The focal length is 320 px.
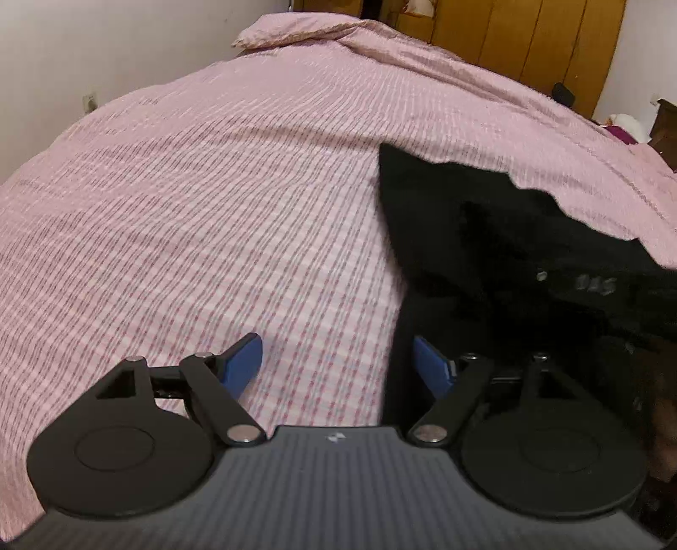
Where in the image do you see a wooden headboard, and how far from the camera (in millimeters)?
(529, 42), 1804 millimeters

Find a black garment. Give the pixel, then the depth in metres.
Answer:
(498, 245), 0.192 metres

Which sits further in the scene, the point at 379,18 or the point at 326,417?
the point at 379,18

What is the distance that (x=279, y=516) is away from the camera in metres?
0.040

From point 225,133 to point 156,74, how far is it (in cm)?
185.1

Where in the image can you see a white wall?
(83, 63)

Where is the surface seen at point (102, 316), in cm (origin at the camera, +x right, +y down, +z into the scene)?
(-14.8, 2.7, 16.2)

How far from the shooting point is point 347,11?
7.490ft

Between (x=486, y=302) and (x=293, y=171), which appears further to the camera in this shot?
(x=293, y=171)

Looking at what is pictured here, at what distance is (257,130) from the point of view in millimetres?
330

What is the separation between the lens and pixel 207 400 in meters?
0.075

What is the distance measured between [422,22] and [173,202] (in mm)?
2953

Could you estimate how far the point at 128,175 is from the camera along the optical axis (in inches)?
10.18

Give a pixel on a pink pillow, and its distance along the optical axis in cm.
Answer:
(291,27), 82.1 cm

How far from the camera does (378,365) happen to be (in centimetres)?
16.7

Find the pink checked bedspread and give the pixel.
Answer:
(212, 211)

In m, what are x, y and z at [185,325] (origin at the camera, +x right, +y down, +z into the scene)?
(-0.086, 0.030, 0.168)

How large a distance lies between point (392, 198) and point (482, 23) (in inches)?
111.92

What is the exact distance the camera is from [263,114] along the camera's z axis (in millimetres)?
381

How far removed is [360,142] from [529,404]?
0.333 m

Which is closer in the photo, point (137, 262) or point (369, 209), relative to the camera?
point (137, 262)

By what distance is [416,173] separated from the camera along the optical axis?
27.1 cm
